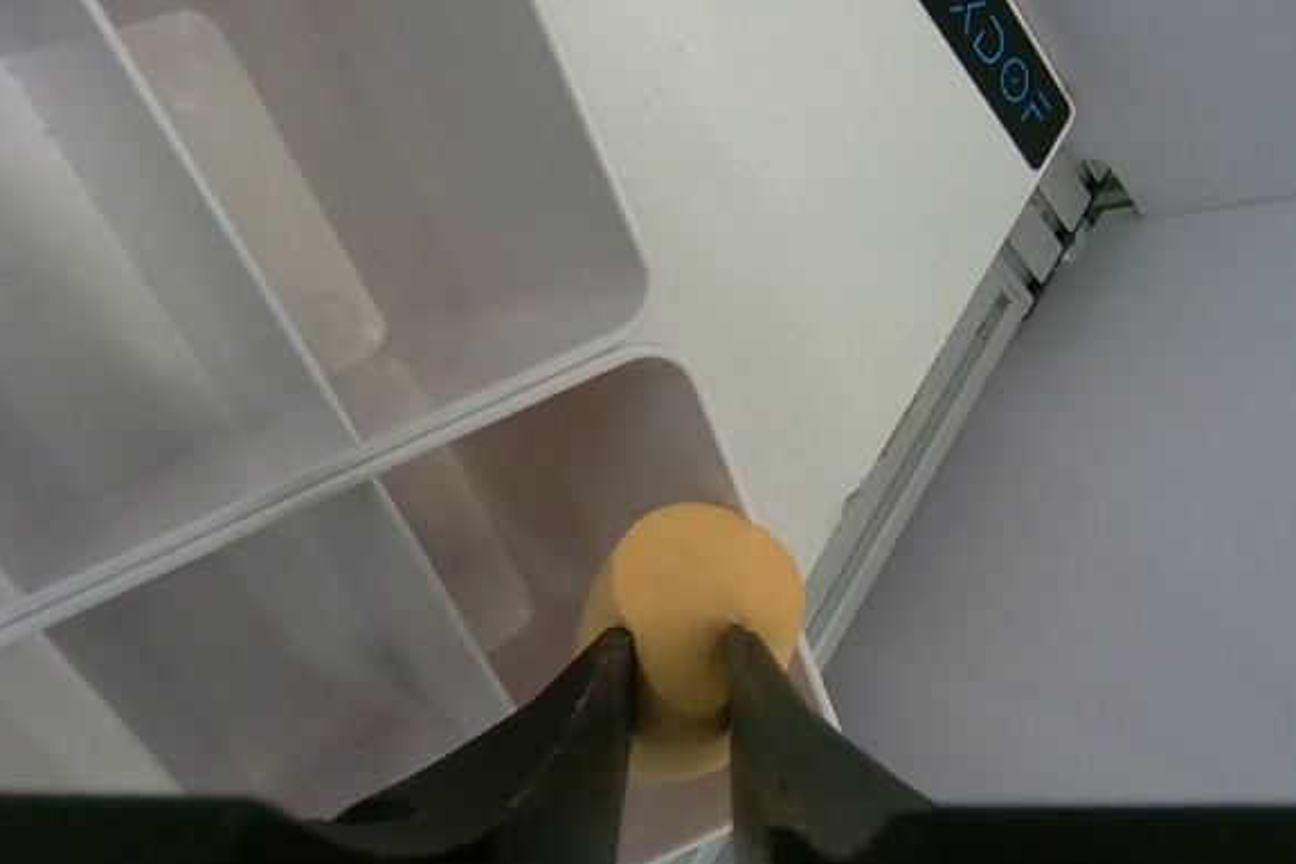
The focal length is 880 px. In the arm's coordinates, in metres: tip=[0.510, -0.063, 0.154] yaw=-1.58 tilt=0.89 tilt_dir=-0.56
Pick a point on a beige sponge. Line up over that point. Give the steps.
Beige sponge: pixel (698, 592)
Spot straight below the gripper: (452, 544)
Gap right in the picture ≈ 0.000 m
Gap up in the picture ≈ 0.010 m (as if seen from straight overhead; perspective puts the point's pixel below the landing spot)
Picture right, in the arm's axes = (cos(yaw), sin(yaw)) = (cos(-1.58), sin(-1.58)) = (-0.009, -1.000)
Picture up, in the arm's axes = (-sin(yaw), cos(yaw)) = (1.000, -0.009)
Move = gap right × picture right + gap up × picture up = 0.000 × (-0.009, -1.000) + 0.010 × (1.000, -0.009) = (0.010, 0.000) m
Target = tip + move = (0.510, -0.063) + (0.010, 0.000) = (0.520, -0.063) m
Distance to move = √(0.010² + 0.000²) = 0.010 m
Lined up before the move (within 0.02 m)? 0.010 < 0.02, so yes
